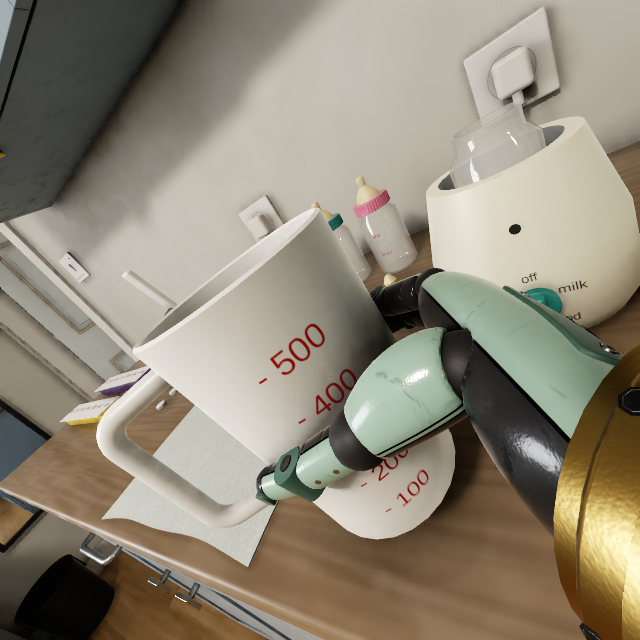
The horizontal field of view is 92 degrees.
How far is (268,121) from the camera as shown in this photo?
50.6 cm

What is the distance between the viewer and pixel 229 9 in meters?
0.434

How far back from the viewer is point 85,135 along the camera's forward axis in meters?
0.615

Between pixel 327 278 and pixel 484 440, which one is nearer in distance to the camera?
pixel 484 440

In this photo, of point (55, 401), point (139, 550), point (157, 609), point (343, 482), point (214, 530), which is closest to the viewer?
point (343, 482)

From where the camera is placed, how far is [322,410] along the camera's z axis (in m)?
0.102

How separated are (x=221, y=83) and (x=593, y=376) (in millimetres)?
630

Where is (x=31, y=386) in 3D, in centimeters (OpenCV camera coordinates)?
(-147.4, 34.0, 155.9)

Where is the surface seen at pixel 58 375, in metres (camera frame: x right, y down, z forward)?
(-1.407, 0.299, 1.641)

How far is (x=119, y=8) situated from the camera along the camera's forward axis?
39.4cm

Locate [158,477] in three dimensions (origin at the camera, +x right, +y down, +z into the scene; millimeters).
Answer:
(-69, 67, 130)

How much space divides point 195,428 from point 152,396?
28.8 centimetres

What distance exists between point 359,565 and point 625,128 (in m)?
0.542

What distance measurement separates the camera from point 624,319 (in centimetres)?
19.2

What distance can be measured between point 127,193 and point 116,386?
0.449m

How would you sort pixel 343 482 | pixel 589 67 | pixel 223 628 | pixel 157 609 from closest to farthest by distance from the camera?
pixel 343 482 → pixel 589 67 → pixel 223 628 → pixel 157 609

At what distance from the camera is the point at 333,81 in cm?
44.2

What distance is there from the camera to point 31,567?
55.73 inches

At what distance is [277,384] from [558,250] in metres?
0.181

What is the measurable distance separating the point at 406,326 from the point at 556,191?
0.112 m

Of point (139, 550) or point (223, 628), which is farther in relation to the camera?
point (223, 628)

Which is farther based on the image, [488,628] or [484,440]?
[488,628]

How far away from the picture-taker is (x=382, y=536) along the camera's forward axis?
0.452 feet
